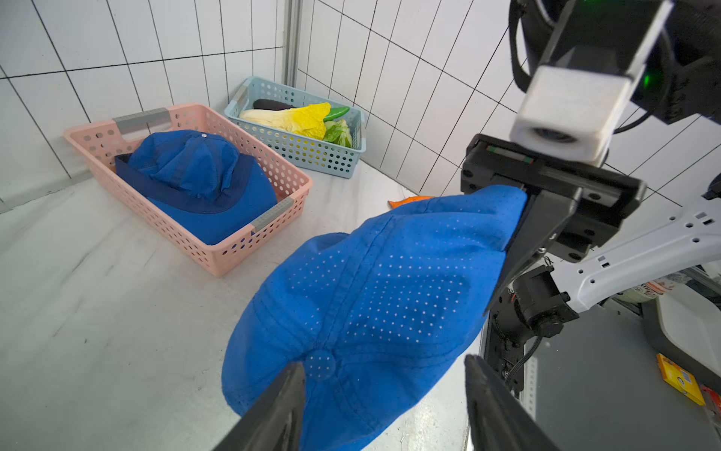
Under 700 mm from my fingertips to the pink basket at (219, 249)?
yes
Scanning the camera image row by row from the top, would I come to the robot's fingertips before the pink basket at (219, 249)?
no
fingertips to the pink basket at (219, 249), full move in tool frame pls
200 mm left; 85 mm down; 218 mm forward
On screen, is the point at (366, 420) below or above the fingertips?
below
